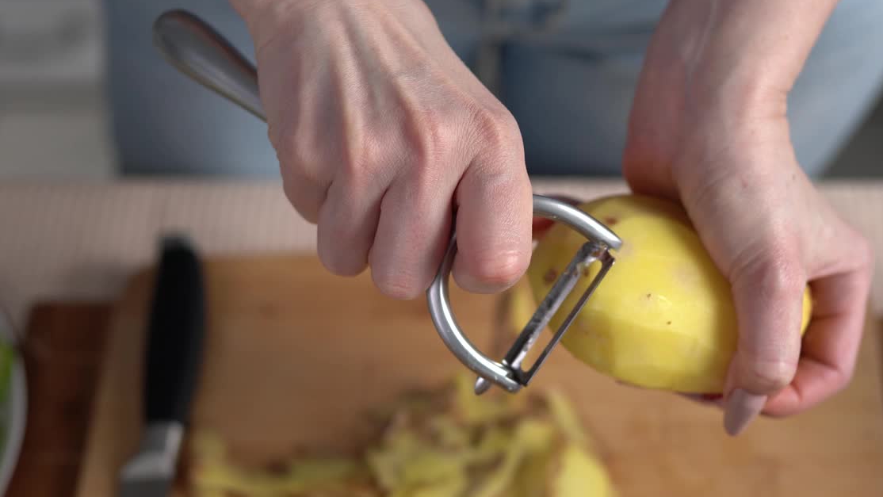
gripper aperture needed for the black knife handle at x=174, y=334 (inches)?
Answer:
1.0 inches.
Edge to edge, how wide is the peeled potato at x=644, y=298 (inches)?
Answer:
2.4 inches.
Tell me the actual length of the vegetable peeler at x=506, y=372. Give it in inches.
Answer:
6.7 inches.
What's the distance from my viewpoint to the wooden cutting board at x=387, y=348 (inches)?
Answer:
24.9 inches.
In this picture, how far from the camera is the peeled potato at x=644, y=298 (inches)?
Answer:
18.9 inches.
